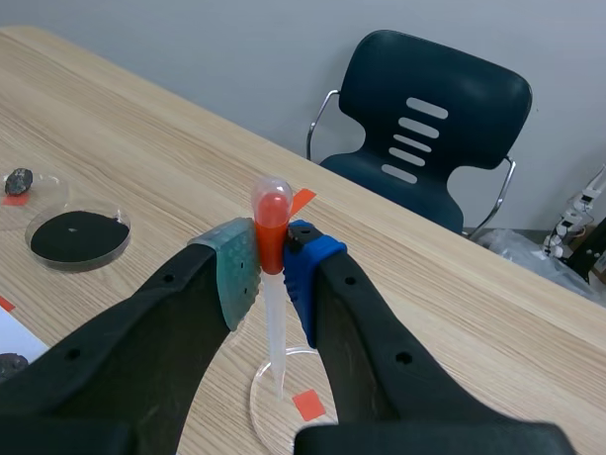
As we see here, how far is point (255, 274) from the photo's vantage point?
0.413 feet

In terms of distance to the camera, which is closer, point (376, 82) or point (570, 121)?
point (376, 82)

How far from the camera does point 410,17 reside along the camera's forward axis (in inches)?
38.54

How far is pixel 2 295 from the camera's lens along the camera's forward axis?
31.5 cm

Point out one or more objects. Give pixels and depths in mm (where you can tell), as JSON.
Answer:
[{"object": "pipette", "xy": [274, 332]}, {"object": "petri dish", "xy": [257, 406], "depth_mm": 288}]

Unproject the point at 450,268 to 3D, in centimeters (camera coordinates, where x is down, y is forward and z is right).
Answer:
(4.8, 44.7, 17.1)

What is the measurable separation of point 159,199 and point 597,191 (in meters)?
1.533

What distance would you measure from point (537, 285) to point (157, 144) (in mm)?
509

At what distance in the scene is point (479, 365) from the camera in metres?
0.355

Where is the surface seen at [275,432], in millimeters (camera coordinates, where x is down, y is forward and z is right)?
(148, 277, -20)

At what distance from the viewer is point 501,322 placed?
0.399 m

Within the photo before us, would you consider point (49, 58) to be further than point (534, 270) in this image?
No

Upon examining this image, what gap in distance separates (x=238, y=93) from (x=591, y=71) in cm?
102.7

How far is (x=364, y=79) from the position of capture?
966 mm

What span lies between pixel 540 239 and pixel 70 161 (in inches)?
69.95

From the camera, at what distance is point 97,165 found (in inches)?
18.05

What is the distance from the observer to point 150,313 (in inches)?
2.97
